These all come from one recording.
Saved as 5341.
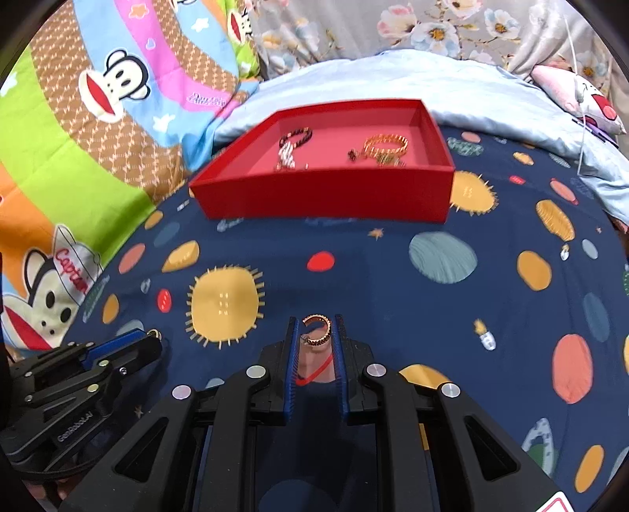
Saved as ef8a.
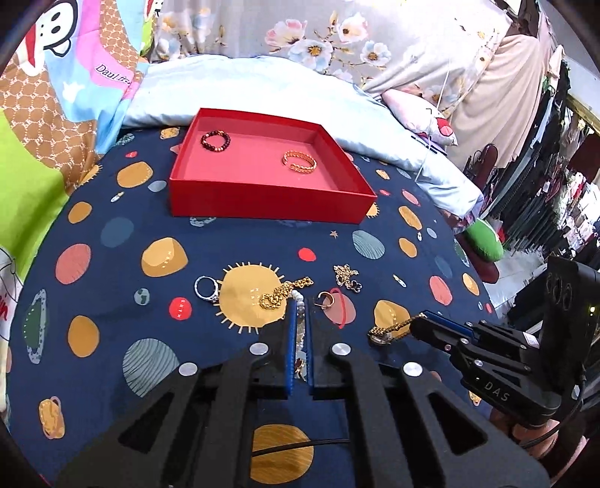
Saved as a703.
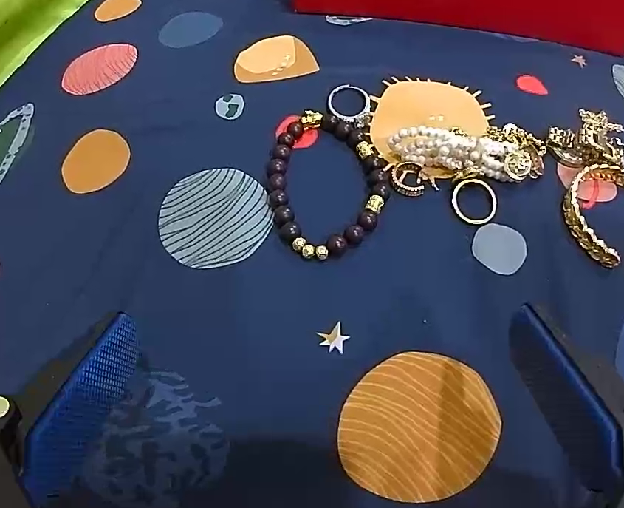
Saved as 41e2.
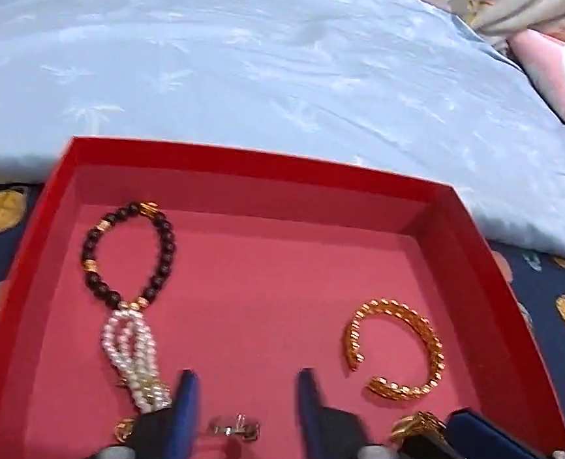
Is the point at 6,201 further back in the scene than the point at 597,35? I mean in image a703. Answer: No
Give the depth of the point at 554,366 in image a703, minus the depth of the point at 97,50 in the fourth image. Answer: -209 mm
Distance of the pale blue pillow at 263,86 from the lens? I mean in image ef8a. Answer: 582 mm
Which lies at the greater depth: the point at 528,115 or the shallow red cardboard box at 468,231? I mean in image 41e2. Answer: The point at 528,115
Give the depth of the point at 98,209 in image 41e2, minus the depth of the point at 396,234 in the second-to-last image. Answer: 40 mm
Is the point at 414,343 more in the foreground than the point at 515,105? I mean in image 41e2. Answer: Yes
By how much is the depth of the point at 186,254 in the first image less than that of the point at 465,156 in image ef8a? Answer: 867 mm
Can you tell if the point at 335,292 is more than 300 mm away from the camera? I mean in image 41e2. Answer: No
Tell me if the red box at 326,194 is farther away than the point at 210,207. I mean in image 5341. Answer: No
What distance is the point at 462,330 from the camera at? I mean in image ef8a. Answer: 147 mm
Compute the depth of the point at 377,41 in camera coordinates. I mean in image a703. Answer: 239 mm
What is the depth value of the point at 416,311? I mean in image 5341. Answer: 135 mm
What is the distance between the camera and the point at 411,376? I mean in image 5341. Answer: 113 mm
